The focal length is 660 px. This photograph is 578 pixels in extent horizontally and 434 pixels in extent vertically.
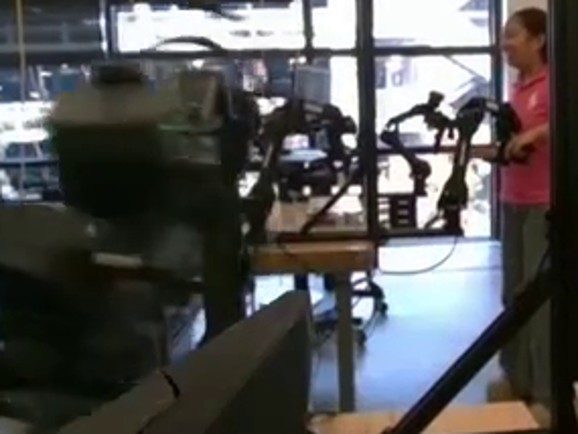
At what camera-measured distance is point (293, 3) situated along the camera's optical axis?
4.484 metres

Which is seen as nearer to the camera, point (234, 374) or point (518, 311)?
point (234, 374)

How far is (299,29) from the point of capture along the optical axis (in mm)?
4491

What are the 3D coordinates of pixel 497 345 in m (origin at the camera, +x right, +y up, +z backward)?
(0.221, -0.137, -0.673)

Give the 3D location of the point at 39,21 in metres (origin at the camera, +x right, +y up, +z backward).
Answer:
(-1.601, 1.280, -4.533)

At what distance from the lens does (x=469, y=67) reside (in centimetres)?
463.3

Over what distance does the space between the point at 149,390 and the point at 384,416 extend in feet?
2.727

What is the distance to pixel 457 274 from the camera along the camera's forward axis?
14.342 ft

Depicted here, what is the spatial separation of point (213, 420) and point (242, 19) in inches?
183.25

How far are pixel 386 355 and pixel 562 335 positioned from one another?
2.487 meters

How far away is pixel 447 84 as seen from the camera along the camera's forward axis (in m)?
4.651

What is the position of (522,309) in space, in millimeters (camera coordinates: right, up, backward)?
(245, -97, -664)

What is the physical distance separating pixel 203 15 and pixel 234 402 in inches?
184.53

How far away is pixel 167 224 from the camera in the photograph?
1.111 feet

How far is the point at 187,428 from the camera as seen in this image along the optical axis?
65mm

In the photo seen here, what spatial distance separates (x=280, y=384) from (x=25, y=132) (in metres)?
4.621

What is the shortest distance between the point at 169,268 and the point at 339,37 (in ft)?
14.083

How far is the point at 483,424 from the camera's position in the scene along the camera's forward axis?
0.796 m

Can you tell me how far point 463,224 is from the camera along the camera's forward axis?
6.955 ft
